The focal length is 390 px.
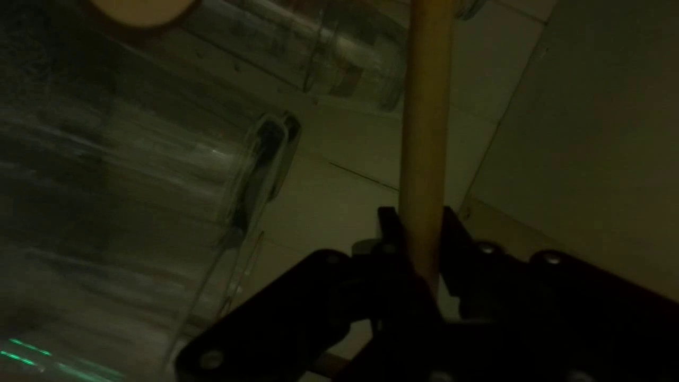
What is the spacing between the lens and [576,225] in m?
0.203

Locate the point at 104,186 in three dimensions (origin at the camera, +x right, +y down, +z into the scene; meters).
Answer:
(-0.094, -0.002, 0.155)

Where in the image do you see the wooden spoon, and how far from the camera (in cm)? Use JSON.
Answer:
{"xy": [428, 106], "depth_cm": 13.0}

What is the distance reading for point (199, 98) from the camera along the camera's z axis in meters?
0.180

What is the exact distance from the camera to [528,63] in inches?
11.69

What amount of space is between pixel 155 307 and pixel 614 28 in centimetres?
28.3

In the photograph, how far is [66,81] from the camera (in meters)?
0.172

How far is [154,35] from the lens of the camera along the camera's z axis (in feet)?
0.326

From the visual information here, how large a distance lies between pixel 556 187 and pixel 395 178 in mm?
121

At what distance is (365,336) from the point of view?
0.344 m

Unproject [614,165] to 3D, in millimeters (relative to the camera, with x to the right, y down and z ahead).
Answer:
(135, -14, 193)

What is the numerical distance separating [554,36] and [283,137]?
0.224m

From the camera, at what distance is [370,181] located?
0.316m

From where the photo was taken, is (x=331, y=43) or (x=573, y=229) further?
(x=331, y=43)

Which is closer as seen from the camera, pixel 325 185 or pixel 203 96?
pixel 203 96

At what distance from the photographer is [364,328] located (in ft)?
1.126

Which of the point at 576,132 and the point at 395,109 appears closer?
the point at 576,132

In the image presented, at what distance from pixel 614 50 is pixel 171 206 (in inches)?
9.88
